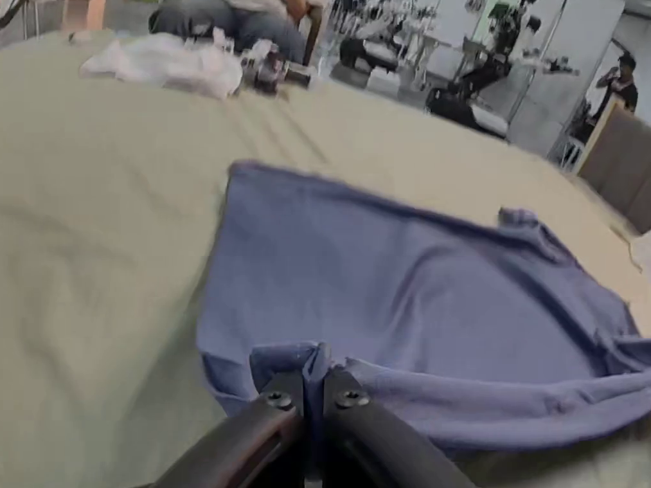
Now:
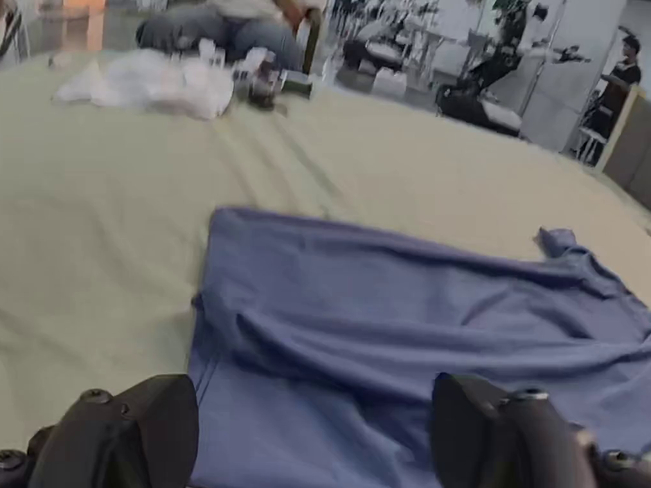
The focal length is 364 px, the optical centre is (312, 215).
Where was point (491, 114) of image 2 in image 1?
[479, 118]
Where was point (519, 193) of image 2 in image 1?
[489, 181]
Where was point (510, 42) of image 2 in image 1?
[502, 50]
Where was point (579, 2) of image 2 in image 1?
[573, 17]
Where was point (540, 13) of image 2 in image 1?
[533, 24]
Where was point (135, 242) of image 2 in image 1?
[168, 182]
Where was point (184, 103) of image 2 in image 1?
[201, 83]
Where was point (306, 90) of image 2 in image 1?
[305, 80]
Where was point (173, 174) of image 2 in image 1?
[195, 137]
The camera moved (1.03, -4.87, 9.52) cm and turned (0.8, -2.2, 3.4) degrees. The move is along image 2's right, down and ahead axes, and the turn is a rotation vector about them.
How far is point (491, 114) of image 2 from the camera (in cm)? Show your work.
Same point in image 1: (479, 118)
Lens distortion: too large to triangulate
Depth ≈ 249.8 cm
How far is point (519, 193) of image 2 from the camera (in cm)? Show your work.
Same point in image 1: (489, 181)
Lens distortion: too large to triangulate
Depth ≈ 67.0 cm
